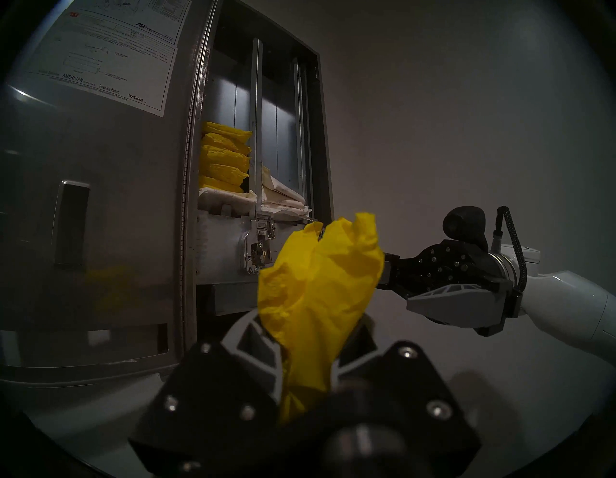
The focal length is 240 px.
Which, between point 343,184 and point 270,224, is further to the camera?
point 343,184

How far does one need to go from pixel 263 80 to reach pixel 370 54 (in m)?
0.495

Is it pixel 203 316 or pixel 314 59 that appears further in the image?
pixel 314 59

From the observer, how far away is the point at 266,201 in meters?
0.393

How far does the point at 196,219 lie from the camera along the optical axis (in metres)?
0.306

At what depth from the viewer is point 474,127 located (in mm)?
559

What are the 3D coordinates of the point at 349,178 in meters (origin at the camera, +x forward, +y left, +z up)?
(0.665, -0.123, 0.177)

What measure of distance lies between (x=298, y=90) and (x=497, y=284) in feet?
1.789

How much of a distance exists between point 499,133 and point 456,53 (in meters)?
0.306

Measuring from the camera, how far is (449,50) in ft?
1.956

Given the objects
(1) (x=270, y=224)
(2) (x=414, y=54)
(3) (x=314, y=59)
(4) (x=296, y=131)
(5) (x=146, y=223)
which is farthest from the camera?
(2) (x=414, y=54)

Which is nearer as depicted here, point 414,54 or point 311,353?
point 311,353

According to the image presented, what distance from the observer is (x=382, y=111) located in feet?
2.397

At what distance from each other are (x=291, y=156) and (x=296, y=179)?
62 millimetres

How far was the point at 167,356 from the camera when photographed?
251 mm

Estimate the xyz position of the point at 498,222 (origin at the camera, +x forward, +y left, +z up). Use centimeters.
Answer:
(26.4, -23.9, 2.1)

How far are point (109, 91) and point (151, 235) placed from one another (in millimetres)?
187

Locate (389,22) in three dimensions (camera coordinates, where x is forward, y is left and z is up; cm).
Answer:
(72.8, -30.8, 81.4)

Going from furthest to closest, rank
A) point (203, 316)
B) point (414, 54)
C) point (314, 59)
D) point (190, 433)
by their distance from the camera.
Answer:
point (414, 54) → point (314, 59) → point (203, 316) → point (190, 433)

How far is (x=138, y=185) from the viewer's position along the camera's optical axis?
25.3 centimetres

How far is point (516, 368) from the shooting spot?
0.454m

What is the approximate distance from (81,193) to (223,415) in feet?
0.898

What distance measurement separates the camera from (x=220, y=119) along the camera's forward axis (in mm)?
447
